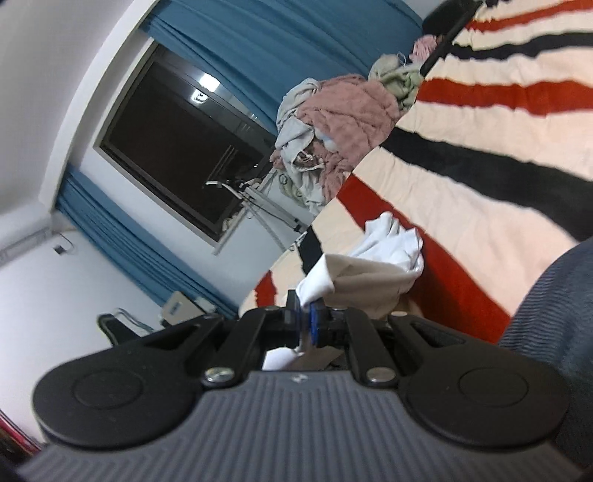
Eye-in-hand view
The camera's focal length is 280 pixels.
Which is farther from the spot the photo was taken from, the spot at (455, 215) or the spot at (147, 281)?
spot at (147, 281)
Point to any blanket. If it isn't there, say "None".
(482, 185)
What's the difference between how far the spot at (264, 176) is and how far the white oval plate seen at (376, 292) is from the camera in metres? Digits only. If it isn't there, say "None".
None
